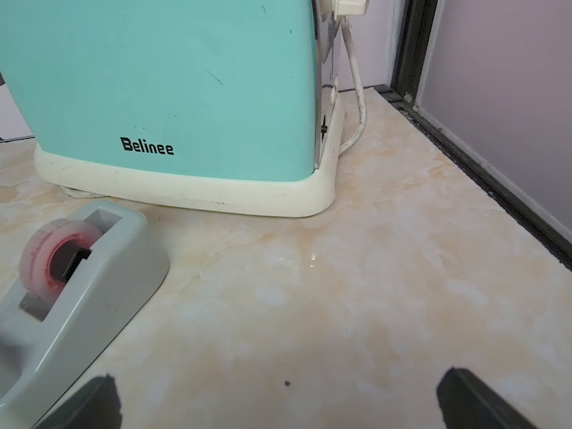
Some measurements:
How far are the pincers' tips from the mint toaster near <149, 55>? roughly 8.3 in
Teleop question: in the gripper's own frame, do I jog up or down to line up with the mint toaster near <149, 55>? Up
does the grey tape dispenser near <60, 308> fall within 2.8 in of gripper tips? No
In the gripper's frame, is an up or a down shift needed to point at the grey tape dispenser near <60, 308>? Down
